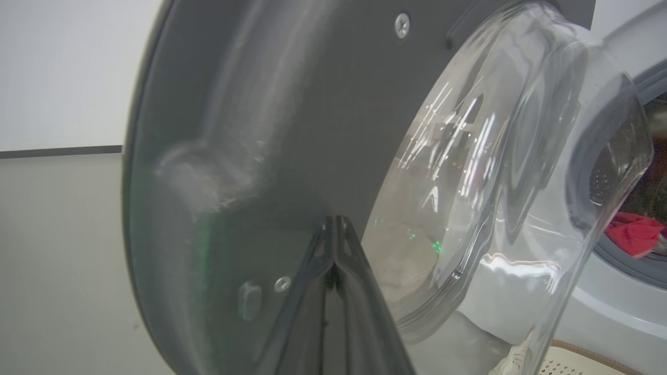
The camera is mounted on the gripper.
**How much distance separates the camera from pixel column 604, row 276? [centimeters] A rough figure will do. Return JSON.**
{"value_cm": 39}

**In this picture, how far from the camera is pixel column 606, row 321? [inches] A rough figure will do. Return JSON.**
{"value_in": 16}

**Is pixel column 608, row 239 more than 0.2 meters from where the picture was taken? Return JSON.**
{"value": true}

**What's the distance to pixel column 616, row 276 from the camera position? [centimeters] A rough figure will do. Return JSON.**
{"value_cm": 38}

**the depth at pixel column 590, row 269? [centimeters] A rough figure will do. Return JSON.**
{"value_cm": 40}

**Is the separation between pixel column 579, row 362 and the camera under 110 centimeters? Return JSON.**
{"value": true}

